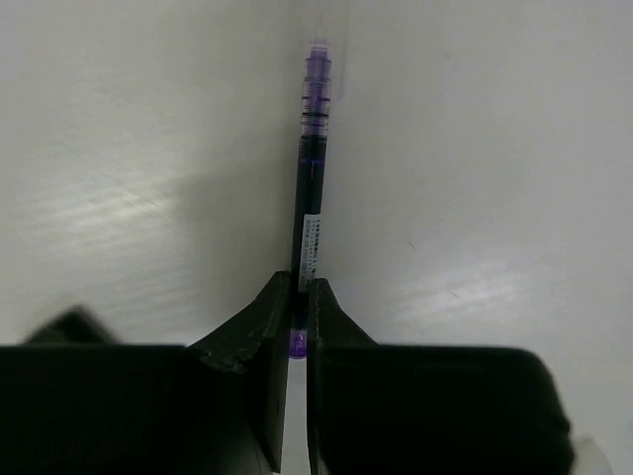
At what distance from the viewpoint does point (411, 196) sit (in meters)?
0.15

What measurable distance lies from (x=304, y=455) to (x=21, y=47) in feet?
0.62

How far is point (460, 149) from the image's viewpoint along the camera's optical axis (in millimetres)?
152

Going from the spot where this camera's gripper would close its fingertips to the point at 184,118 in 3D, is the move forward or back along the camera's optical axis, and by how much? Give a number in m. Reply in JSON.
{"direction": "back", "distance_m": 0.020}

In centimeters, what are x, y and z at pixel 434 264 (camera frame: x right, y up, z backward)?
(5.0, -1.0, -16.3)

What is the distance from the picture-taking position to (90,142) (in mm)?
126

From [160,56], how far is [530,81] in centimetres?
13.6

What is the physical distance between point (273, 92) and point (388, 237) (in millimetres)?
69

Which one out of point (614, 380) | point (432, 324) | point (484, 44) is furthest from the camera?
point (614, 380)

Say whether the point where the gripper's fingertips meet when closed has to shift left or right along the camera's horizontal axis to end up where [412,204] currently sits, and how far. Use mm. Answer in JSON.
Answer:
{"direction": "right", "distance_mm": 44}

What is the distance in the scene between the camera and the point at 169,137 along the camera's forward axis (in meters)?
0.13

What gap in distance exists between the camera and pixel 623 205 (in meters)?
0.17

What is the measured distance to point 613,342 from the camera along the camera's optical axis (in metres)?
0.20

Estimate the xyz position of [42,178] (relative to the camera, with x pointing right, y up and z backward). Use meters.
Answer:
(-0.090, 0.021, -0.126)

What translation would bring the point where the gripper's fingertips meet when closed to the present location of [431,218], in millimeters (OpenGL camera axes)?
(53, 26, -7)

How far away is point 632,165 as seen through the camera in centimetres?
16.9

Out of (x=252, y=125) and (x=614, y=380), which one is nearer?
(x=252, y=125)

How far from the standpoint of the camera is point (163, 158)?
13.2 centimetres

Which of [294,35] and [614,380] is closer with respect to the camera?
[294,35]

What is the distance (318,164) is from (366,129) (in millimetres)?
25

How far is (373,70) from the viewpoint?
137 millimetres

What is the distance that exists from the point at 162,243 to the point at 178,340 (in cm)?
3.9

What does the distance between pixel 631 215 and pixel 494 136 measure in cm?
8.3

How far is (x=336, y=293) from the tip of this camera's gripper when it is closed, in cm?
1.7

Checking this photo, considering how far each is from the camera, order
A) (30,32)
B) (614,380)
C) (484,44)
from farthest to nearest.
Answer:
1. (614,380)
2. (484,44)
3. (30,32)

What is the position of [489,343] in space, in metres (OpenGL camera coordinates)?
(0.080, -0.048, -0.180)

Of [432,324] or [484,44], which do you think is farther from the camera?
[432,324]
